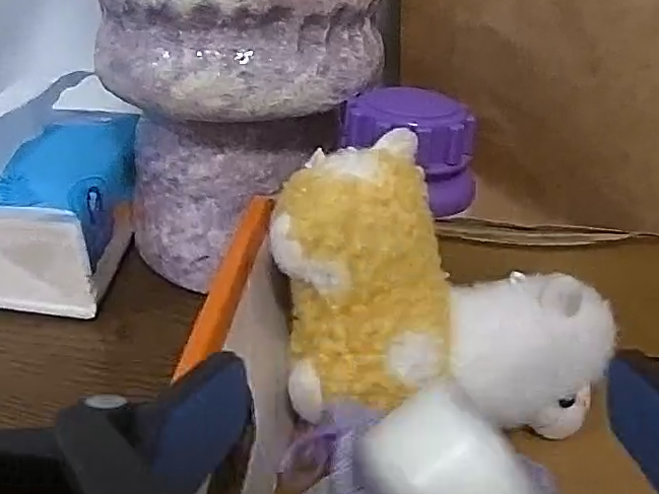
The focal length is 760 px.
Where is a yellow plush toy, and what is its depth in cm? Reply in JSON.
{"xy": [351, 229], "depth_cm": 23.7}
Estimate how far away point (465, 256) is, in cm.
29.6
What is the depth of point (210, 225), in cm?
32.6
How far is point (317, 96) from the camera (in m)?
0.30
